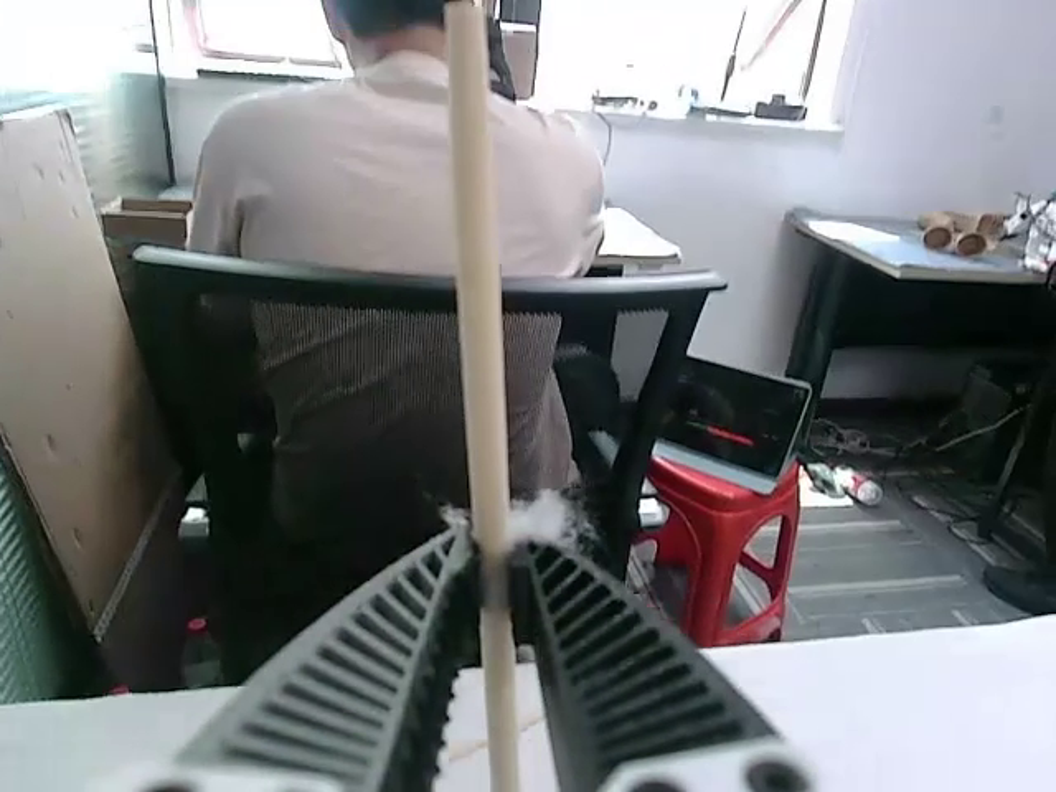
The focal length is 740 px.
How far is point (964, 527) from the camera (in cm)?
206.3
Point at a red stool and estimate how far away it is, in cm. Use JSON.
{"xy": [716, 515], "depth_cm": 130.5}
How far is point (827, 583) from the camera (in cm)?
179.9
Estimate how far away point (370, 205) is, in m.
0.685
